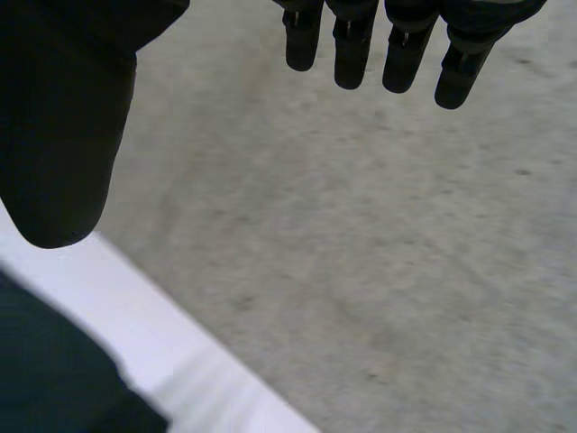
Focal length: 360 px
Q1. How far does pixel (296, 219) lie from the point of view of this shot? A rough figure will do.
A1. 51 centimeters

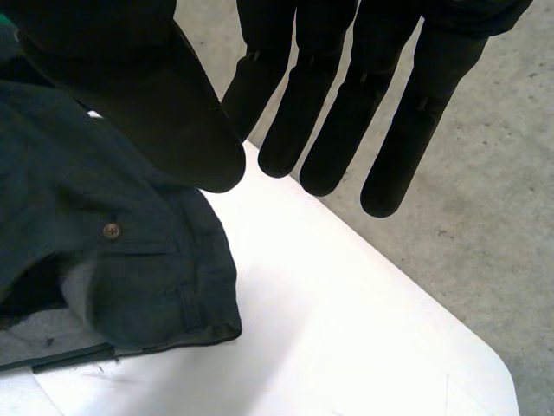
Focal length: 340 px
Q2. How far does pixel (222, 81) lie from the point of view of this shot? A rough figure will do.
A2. 73 centimeters

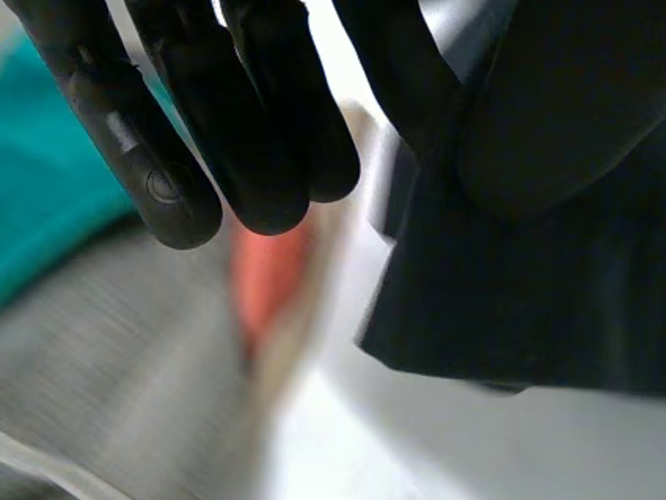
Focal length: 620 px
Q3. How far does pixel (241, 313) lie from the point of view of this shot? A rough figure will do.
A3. 25 centimeters

